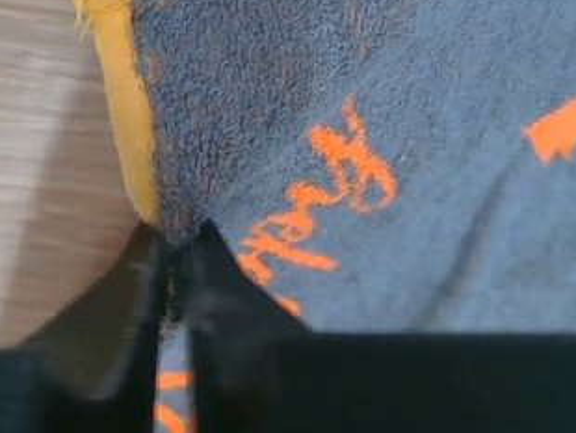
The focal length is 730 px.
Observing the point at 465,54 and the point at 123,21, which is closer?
the point at 123,21

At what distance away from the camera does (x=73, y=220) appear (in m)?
0.221

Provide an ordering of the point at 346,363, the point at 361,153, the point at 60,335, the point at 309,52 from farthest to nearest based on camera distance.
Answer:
the point at 361,153 → the point at 309,52 → the point at 60,335 → the point at 346,363

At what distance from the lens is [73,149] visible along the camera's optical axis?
209 millimetres

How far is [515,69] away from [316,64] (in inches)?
2.59

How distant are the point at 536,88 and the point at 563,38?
0.017 meters

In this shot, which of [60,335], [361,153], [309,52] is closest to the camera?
[60,335]

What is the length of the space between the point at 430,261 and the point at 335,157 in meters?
0.056

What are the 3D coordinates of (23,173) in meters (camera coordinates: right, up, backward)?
(-0.078, 0.012, -0.209)

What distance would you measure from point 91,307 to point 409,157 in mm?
163

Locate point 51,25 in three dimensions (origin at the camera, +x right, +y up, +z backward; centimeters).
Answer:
(-6.4, 5.2, -18.9)

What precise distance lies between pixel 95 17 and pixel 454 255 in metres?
0.148

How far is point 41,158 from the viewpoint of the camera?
20.8cm

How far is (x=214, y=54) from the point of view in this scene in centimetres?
20.5

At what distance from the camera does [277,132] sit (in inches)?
8.75

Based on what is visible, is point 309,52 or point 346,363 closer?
point 346,363

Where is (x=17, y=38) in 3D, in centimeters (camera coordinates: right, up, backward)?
(-7.3, 4.8, -18.8)

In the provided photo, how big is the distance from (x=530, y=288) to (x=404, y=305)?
4.9 centimetres

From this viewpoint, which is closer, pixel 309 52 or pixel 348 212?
pixel 309 52

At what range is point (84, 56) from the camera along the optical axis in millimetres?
196

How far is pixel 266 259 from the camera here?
0.246 meters

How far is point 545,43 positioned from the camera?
0.766ft

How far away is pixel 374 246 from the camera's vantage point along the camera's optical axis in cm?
25.4
